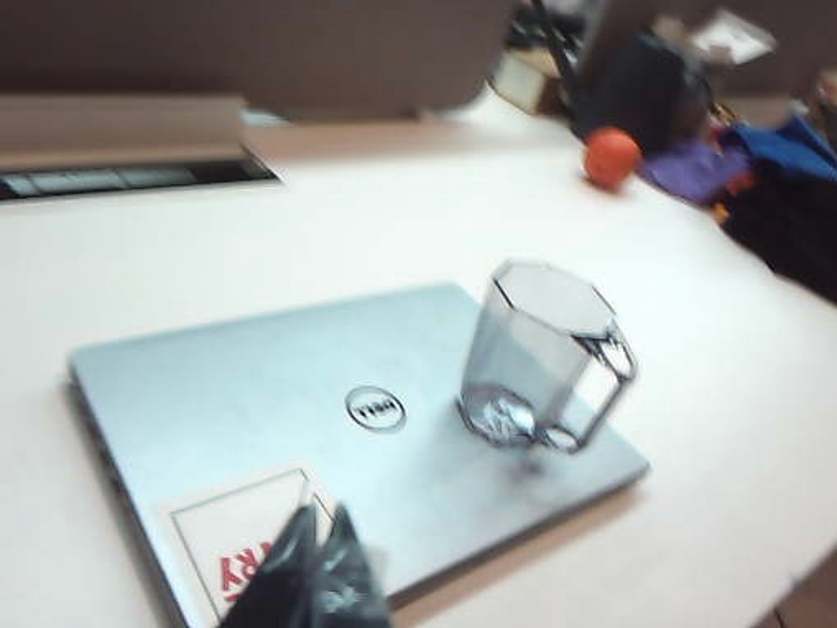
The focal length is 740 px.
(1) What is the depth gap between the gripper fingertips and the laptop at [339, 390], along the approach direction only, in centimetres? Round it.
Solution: Looks like 32 cm.
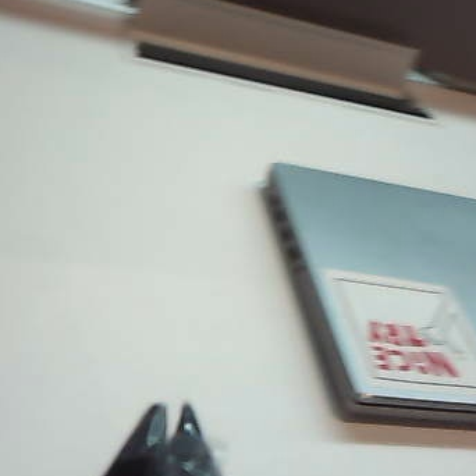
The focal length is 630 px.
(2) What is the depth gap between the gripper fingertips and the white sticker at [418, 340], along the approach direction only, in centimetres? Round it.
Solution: Looks like 21 cm.
